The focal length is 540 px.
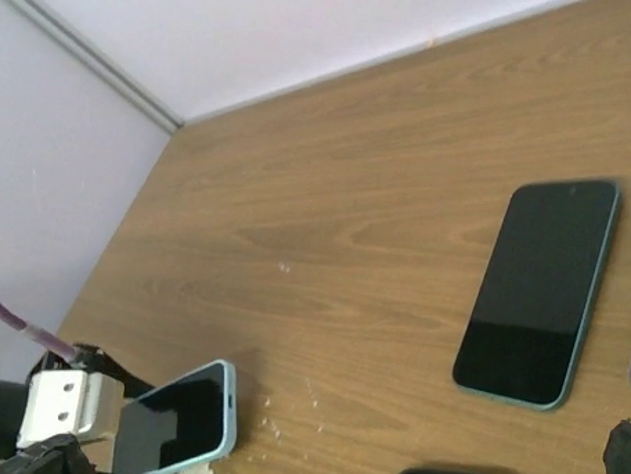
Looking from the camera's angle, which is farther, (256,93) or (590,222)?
(256,93)

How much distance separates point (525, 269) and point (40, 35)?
0.831 metres

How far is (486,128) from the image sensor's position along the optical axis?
433mm

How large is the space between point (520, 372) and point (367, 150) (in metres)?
0.293

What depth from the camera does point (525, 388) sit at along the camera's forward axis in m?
0.285

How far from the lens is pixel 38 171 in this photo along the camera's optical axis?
0.854 m

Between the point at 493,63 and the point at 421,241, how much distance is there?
184mm

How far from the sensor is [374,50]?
0.634m

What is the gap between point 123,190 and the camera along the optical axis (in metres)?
0.938

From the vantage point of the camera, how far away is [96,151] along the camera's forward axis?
91.3 centimetres

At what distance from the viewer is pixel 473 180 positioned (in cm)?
41.0

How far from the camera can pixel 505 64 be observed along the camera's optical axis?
1.515ft

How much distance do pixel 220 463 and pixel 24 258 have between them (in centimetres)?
56.7

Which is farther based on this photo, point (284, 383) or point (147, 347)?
point (147, 347)

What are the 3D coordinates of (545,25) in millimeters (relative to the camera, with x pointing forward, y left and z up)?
(454, -194, 177)

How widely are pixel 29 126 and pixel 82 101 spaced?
93mm

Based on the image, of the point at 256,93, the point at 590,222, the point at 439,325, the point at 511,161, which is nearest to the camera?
the point at 590,222

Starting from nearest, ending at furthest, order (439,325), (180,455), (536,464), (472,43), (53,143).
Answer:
(536,464) < (439,325) < (180,455) < (472,43) < (53,143)

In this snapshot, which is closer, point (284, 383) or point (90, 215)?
point (284, 383)

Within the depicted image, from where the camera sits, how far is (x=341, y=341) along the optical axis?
409 millimetres

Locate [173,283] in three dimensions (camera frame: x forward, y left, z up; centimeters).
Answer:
(64.4, 16.6, -5.5)

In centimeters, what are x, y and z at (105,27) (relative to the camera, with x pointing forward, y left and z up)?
(83.1, 30.6, 30.5)

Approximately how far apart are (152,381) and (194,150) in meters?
0.395
